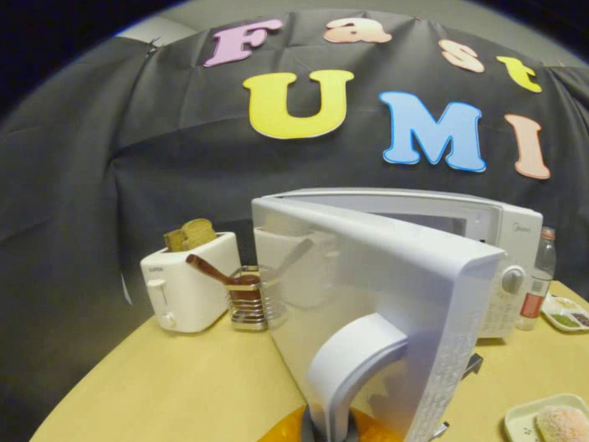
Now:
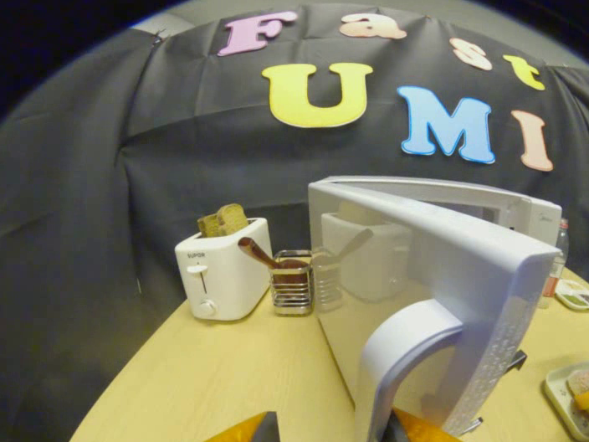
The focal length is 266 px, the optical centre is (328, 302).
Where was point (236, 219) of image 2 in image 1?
[203, 234]
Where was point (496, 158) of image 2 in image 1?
[487, 166]
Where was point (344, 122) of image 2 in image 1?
[323, 132]
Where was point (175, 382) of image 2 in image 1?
[130, 387]
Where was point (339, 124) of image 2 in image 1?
[317, 134]
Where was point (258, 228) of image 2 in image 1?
[224, 243]
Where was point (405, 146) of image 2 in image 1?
[387, 155]
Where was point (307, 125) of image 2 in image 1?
[285, 137]
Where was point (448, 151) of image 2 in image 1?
[434, 159]
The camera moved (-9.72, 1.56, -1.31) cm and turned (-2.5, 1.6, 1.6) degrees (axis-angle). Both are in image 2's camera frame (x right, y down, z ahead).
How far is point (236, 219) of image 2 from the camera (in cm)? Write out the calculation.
Match in image 1: (203, 234)
Lens distortion: too large to triangulate
Depth by eye ~ 50.8 cm
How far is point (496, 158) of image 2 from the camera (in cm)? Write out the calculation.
Match in image 1: (487, 166)
Lens distortion: too large to triangulate
Depth by eye ~ 70.9 cm
